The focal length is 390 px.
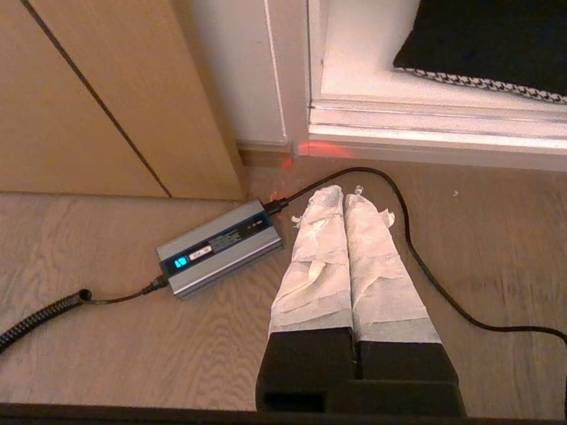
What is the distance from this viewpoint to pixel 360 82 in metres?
0.864

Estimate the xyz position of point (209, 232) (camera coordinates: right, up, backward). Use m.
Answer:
(-0.146, -0.039, -0.769)

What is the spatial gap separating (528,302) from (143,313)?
746mm

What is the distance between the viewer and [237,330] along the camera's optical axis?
73.3cm

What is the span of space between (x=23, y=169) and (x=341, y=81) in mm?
684

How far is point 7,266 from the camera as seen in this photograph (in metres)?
0.840

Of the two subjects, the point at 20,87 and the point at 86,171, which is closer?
the point at 20,87

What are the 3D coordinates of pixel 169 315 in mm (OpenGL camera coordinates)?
(-222, -202, -760)

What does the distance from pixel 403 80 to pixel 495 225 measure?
376 millimetres

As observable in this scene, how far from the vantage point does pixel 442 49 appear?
2.602 ft

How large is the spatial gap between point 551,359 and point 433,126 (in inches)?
19.68

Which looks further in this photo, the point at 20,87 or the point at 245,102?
the point at 245,102

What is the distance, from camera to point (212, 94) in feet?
1.872

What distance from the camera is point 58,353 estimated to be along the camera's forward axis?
0.750m

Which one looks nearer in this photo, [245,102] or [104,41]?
[104,41]

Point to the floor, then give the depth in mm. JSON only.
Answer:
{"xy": [515, 254], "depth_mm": 746}

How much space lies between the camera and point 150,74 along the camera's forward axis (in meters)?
0.514

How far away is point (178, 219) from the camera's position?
84.9 cm
